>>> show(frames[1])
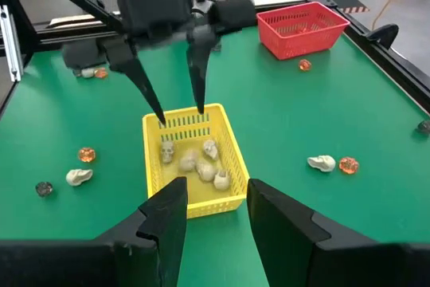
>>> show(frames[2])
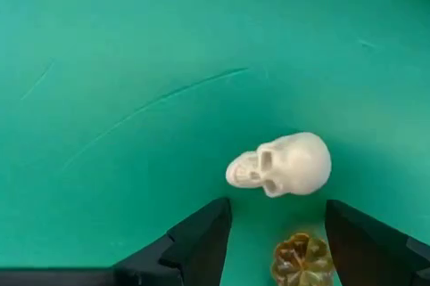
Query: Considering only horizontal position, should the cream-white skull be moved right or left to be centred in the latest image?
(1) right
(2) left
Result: 2
